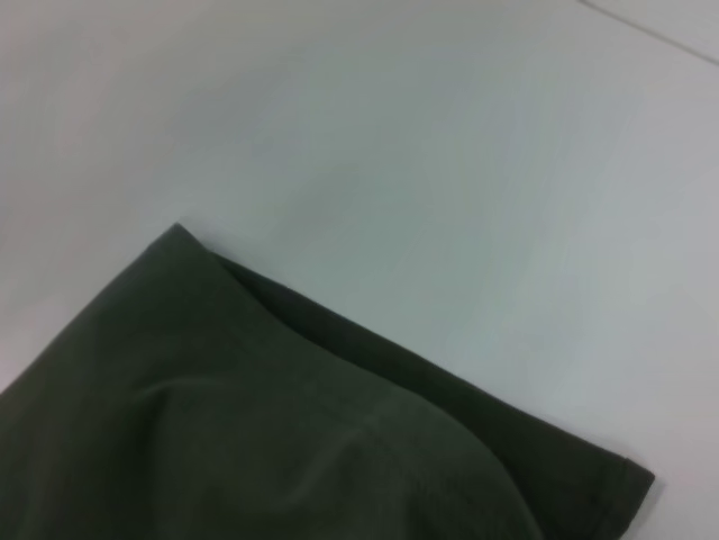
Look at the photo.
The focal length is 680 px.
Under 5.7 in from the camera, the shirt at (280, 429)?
No

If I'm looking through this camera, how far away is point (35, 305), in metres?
About 0.332 m

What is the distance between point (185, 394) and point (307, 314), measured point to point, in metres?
About 0.063 m

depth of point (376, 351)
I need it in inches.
About 11.9 in

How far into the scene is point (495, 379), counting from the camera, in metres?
About 0.297 m

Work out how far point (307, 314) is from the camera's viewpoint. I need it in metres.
About 0.314 m

